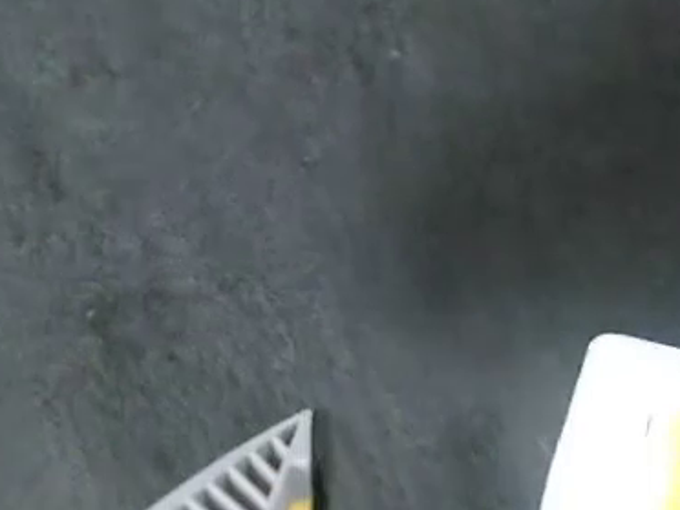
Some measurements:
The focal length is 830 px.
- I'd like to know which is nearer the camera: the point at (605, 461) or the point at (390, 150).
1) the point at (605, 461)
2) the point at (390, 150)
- 1)
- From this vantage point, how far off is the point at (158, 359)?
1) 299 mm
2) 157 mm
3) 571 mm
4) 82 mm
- 2)
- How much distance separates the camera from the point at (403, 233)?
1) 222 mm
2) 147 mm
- 2)
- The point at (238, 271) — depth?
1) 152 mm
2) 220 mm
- 1)
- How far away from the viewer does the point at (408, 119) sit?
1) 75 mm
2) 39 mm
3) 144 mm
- 3)
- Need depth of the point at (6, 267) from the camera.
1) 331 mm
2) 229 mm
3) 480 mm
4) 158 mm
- 4)
